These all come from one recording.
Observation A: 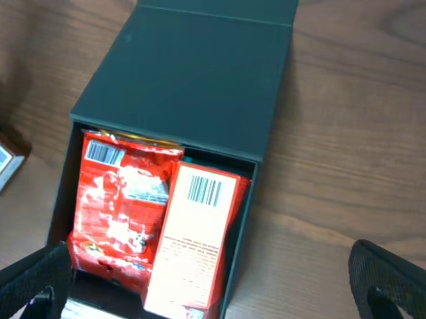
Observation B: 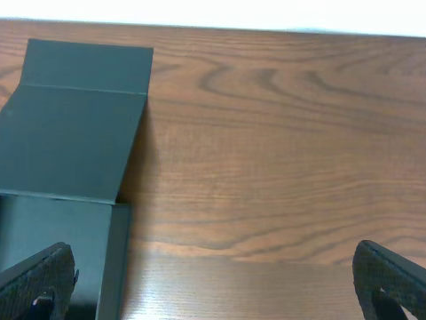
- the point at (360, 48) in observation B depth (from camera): 0.452 meters
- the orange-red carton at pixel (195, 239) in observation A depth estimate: 0.255 meters
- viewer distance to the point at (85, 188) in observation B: 0.340 meters
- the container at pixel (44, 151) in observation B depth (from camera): 0.366 meters
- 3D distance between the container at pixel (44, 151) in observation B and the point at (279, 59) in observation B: 0.360 meters
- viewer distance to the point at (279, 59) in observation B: 0.448 meters
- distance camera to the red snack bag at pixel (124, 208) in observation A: 0.299 meters
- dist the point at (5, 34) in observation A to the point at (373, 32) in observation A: 0.486 meters
